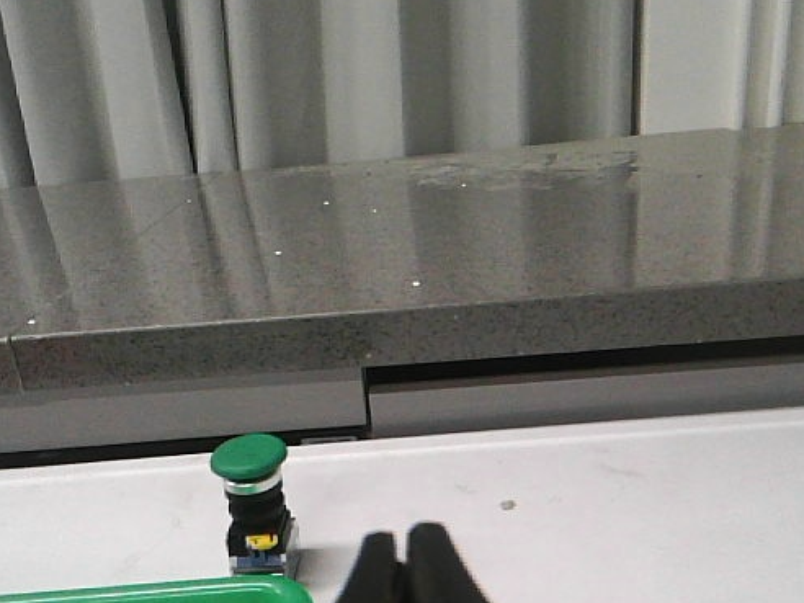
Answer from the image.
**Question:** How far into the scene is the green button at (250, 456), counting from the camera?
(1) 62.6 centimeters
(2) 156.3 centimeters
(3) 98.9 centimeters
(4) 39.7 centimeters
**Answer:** (4)

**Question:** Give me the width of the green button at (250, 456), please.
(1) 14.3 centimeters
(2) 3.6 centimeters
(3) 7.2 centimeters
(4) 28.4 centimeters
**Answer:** (2)

